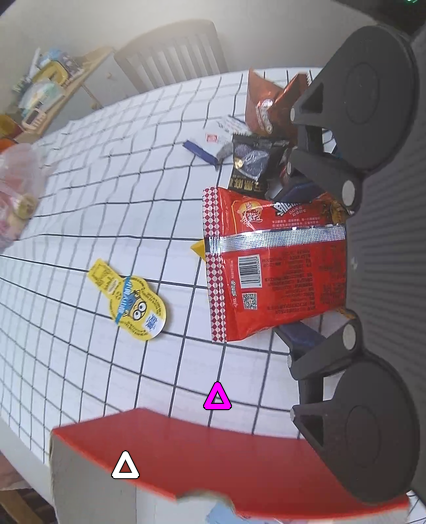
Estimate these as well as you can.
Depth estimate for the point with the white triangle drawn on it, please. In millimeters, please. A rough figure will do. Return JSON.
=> {"value_mm": 91}
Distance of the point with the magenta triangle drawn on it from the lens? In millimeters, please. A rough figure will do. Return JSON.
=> {"value_mm": 183}
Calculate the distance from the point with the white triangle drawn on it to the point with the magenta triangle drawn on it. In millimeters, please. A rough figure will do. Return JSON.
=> {"value_mm": 105}
